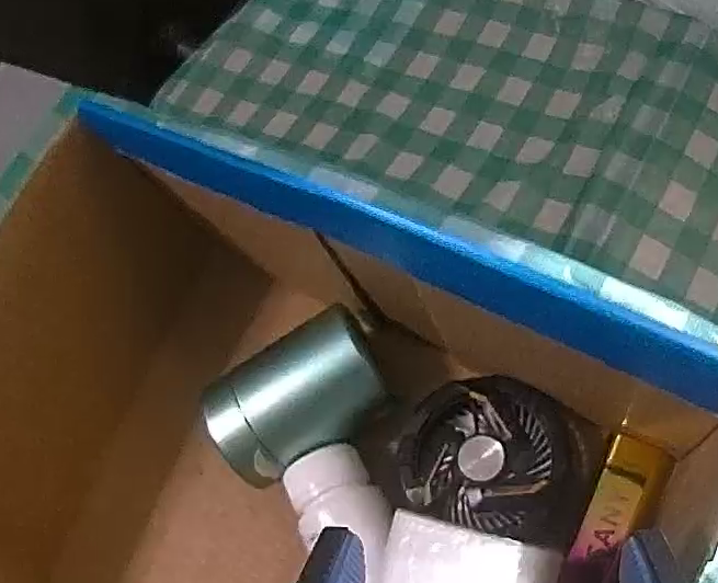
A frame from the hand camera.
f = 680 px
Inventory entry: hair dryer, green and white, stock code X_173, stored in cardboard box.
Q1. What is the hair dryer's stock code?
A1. The hair dryer's stock code is X_173.

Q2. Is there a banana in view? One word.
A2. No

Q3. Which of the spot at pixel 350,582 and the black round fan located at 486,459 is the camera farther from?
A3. The black round fan located at 486,459, I'd say.

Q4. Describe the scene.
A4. An open cardboard box with a blue strip along one edge holds a green and white hair dryer, a round black fan-like object, a white block-like item and a slim yellow-and-pink packet. Green and white checked material lies beyond the box, and two dark blue gripper tips show at the bottom of the view.

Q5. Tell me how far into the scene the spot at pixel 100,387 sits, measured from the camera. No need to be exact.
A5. I'd estimate 27 centimeters.

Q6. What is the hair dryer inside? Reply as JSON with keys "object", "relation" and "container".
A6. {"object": "hair dryer", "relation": "in", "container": "cardboard box"}

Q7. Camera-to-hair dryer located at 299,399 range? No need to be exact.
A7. It's roughly 22 centimeters from the lens.

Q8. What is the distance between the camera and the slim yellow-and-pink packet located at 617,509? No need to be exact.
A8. Close to 21 centimeters.

